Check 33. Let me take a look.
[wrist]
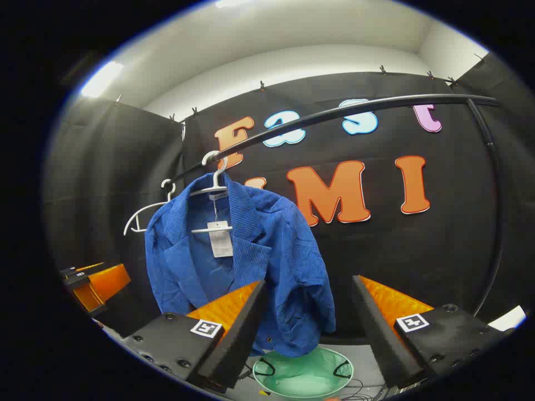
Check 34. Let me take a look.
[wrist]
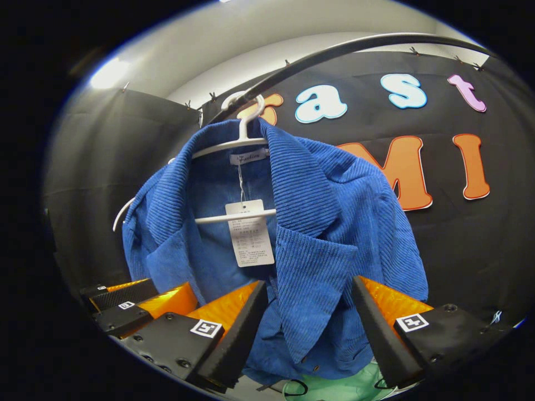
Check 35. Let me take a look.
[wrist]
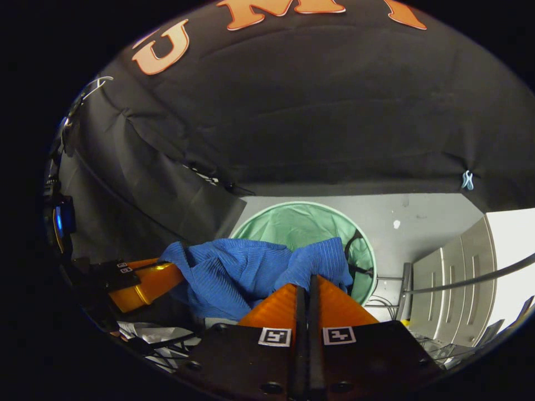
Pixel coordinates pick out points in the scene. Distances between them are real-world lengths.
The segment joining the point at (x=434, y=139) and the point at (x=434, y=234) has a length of 58 cm.
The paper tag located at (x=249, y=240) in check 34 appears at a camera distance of 21 cm.
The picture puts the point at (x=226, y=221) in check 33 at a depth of 40 cm.
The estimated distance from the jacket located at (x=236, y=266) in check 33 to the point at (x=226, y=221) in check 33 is 12 cm.
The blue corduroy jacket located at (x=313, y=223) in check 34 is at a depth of 17 cm.
